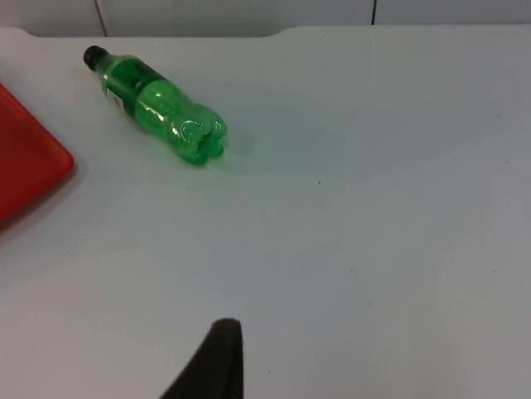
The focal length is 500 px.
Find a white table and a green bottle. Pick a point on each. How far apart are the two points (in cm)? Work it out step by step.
White table: at (373, 207), depth ≈ 50.8 cm
Green bottle: at (157, 105), depth ≈ 54.4 cm
Offset across the image ≈ 25.0 cm
Depth offset = 54.4 - 50.8 = 3.6 cm
Straight-line distance = √(offset across the image² + depth offset²) = √(25.0² + 3.6²) = 25.3 cm
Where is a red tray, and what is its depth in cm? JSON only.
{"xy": [26, 163], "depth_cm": 56.8}
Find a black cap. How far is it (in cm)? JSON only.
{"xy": [93, 56], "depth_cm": 63.5}
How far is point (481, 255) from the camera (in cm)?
46.5
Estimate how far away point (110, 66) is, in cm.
58.8
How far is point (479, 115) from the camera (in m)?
0.588
